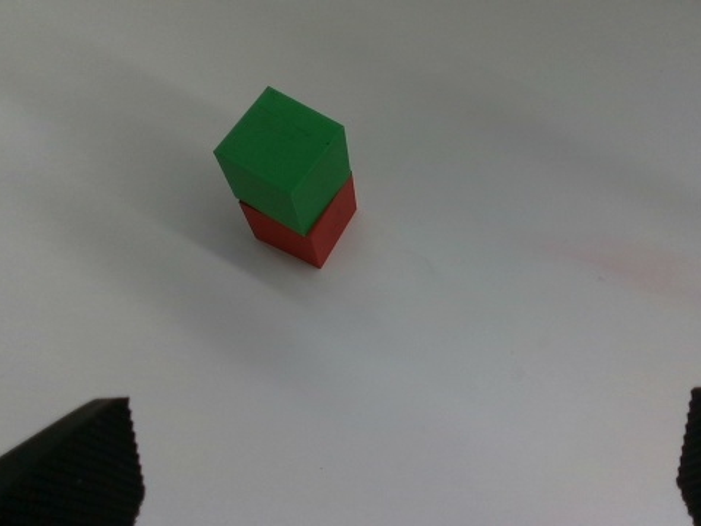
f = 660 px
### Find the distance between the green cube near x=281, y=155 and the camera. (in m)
Roughly 0.342 m from the viewpoint.

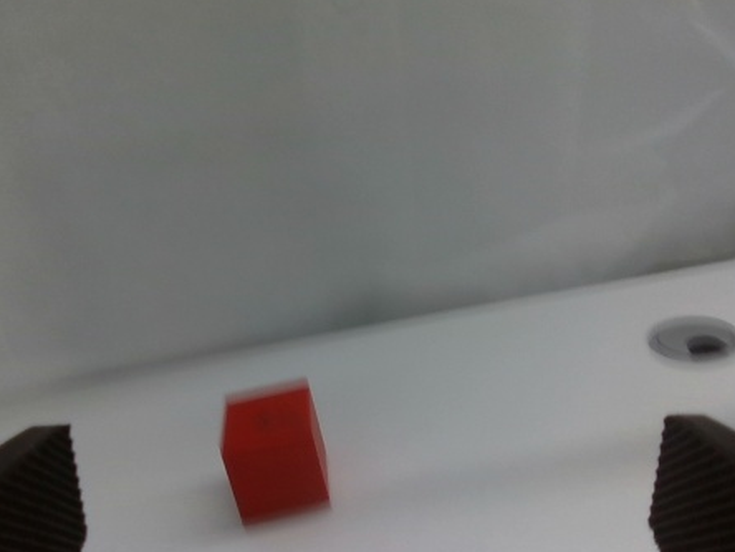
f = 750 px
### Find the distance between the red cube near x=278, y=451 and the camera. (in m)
Roughly 0.396 m from the viewpoint.

